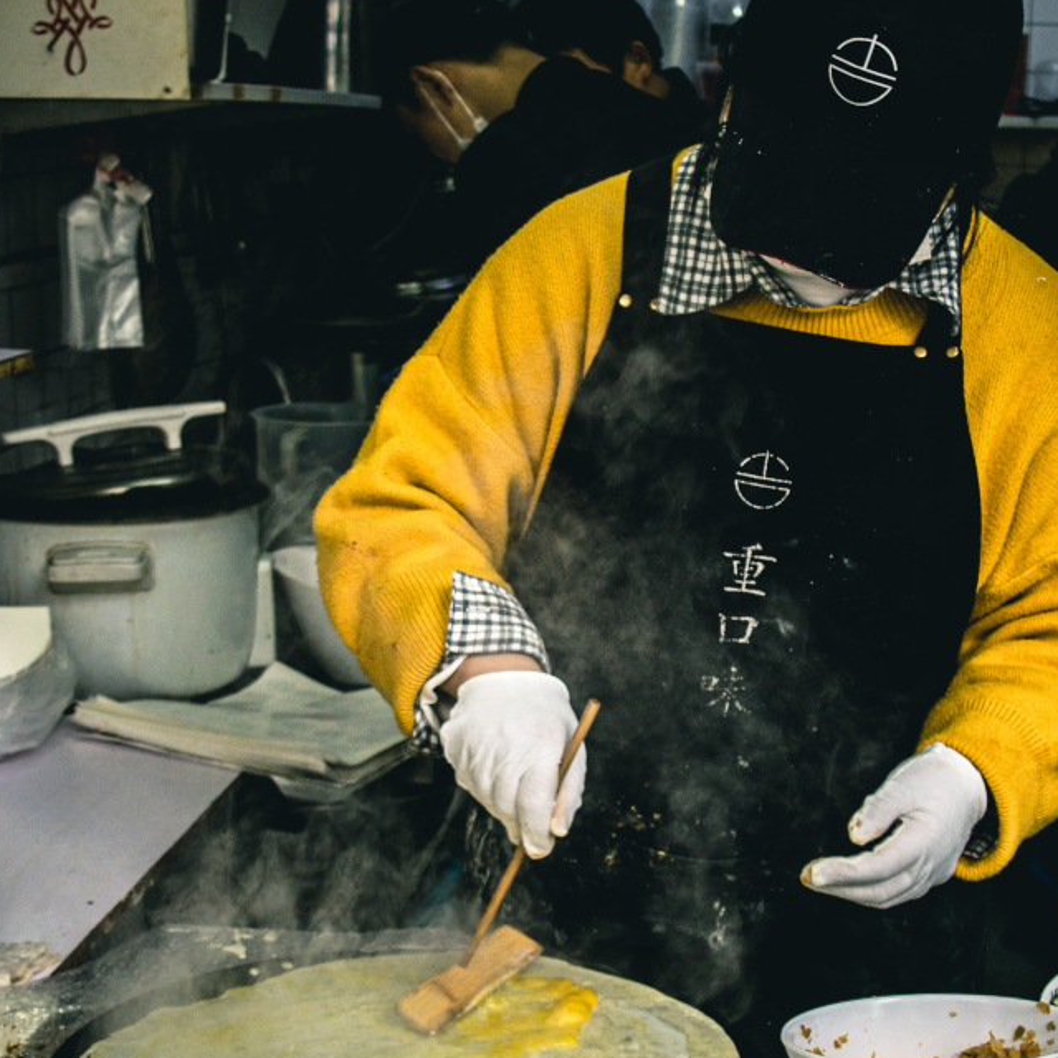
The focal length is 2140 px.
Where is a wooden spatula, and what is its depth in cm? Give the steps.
Position in the image: (485, 946)
Endpoints: (435, 1032), (597, 701)
Apparent size = sqrt((597 - 435)**2 + (1032 - 701)**2) = 369 px
Physical size ~ 23.3 cm
Depth = focal length * physical size / apparent size = 2140 * 23.3 / 369 = 135.1 cm
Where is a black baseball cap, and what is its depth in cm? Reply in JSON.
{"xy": [865, 86], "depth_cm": 128.7}
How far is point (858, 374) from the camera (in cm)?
144.1
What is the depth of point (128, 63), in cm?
177.6
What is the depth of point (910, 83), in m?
1.29
